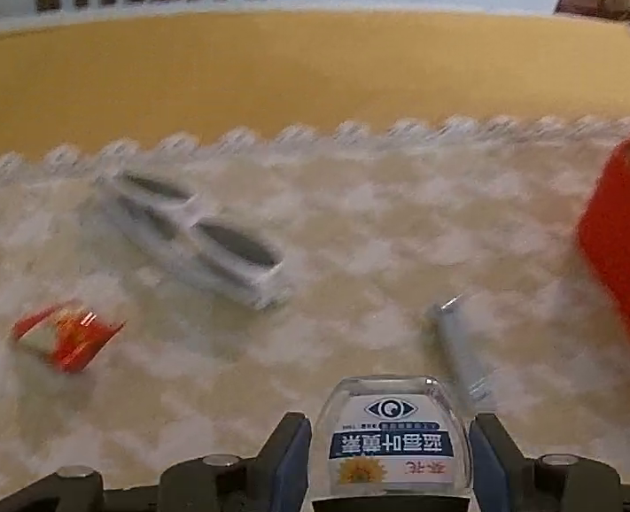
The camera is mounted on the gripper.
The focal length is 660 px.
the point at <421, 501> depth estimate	13.4cm
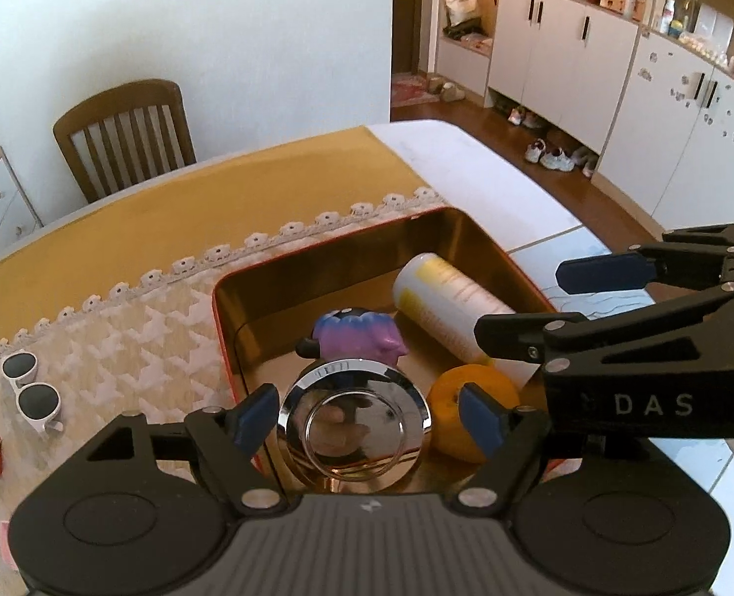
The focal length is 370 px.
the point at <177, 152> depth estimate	83.8cm
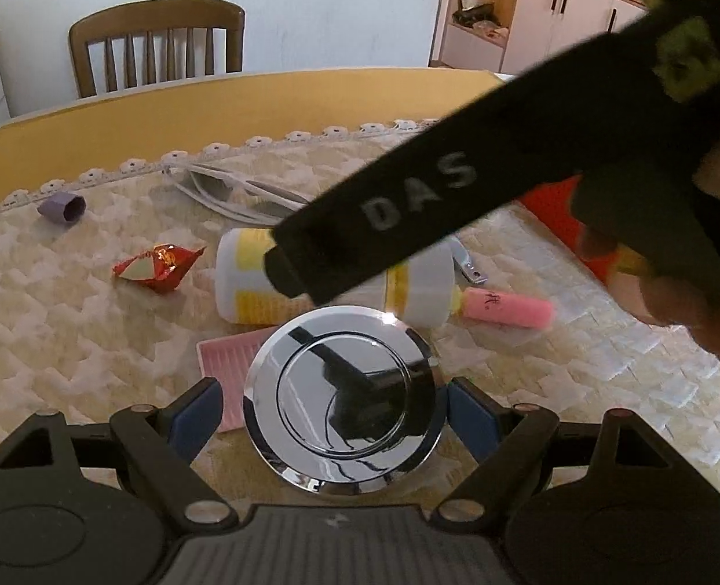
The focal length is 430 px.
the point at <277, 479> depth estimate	15.6cm
